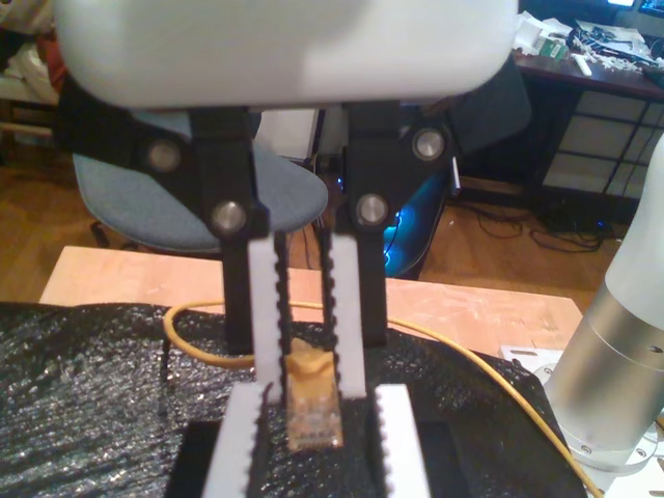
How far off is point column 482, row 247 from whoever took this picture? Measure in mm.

2126 mm

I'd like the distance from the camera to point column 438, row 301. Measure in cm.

71.0 cm

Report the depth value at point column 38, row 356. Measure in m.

0.440 m

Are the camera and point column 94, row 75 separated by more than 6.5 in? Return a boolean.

False

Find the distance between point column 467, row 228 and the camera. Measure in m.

2.205 m

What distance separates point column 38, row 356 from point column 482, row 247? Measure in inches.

72.0 in

